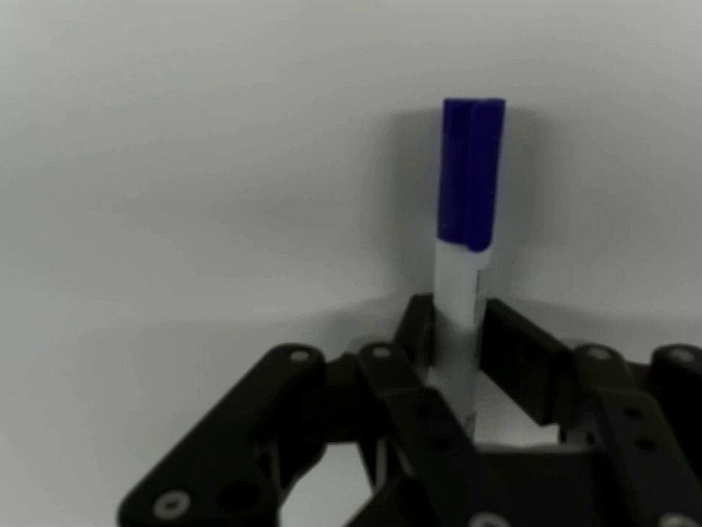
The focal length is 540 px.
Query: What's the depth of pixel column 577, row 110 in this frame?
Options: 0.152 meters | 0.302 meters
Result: 0.152 meters
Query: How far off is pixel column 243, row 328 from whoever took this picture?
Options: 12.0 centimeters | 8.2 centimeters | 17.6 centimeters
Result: 17.6 centimeters
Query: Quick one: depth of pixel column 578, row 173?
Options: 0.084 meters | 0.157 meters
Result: 0.157 meters
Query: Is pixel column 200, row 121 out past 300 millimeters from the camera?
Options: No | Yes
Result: No
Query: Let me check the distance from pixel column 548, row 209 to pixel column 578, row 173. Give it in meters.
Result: 0.013 meters
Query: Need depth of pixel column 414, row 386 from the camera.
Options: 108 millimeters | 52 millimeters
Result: 108 millimeters
